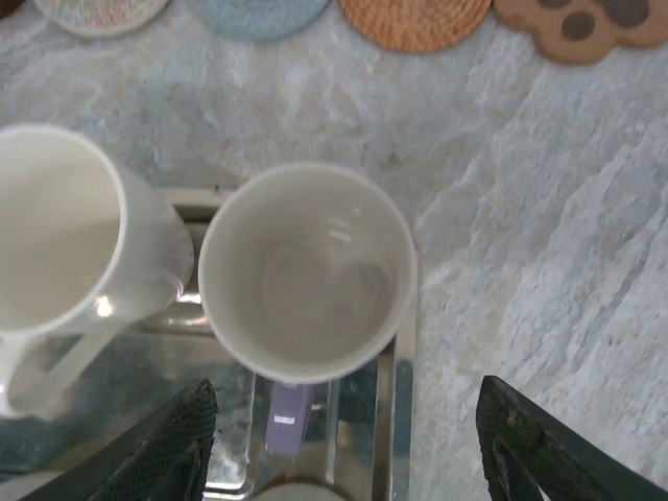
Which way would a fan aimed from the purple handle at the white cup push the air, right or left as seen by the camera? left
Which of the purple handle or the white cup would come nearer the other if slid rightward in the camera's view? the white cup
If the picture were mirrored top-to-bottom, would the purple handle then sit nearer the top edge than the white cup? yes
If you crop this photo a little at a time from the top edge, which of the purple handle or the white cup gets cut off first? the white cup
